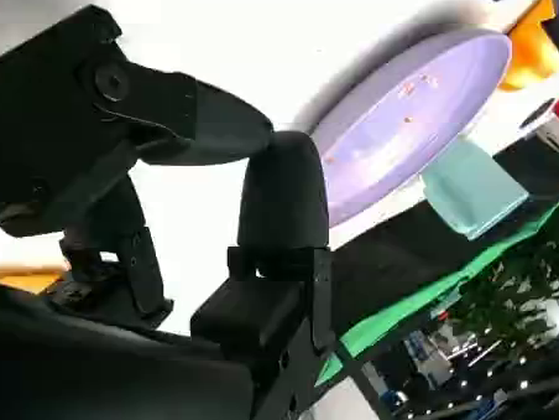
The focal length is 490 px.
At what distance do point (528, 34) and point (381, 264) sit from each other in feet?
2.174

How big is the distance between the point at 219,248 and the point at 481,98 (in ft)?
0.780

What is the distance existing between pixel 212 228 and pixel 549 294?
4143mm

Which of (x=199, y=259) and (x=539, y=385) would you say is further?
(x=539, y=385)

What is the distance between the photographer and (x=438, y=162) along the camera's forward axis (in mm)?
538

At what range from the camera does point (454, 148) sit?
1.773 feet

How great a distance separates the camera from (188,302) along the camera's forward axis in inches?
17.68

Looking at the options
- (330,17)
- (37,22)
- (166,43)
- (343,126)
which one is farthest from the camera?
(343,126)

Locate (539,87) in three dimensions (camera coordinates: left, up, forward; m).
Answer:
(-0.307, 0.144, 0.594)

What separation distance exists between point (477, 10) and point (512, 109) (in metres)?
0.325

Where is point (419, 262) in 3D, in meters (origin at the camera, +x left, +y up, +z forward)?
(-0.289, -0.109, 1.010)

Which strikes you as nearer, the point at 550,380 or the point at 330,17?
the point at 330,17

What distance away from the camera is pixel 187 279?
0.393m

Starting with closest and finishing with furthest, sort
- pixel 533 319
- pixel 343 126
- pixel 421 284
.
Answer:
pixel 343 126
pixel 421 284
pixel 533 319

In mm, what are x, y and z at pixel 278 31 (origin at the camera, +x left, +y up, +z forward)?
(1, 77, 216)

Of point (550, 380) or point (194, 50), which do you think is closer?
point (194, 50)

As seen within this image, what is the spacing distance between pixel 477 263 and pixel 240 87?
1005 mm

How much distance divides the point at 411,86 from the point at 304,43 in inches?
5.13

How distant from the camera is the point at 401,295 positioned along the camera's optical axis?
0.966 metres

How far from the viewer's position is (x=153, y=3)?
0.165 metres

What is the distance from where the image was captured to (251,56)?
0.717 ft

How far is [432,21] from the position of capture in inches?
11.56

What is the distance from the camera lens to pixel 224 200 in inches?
12.35
